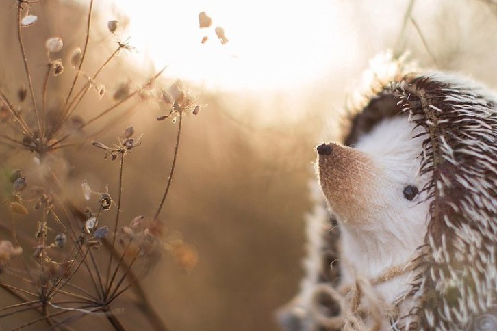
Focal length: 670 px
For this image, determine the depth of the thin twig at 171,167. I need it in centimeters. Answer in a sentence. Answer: The camera is 20.5 cm from the thin twig at 171,167.
